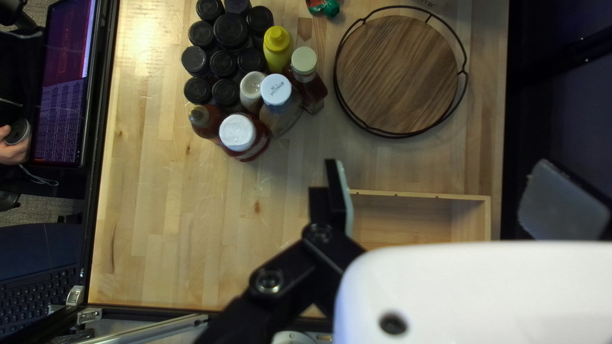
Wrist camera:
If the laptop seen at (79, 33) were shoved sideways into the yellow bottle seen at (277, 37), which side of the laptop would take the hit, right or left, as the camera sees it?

right

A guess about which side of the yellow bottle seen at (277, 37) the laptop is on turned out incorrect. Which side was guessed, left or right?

right

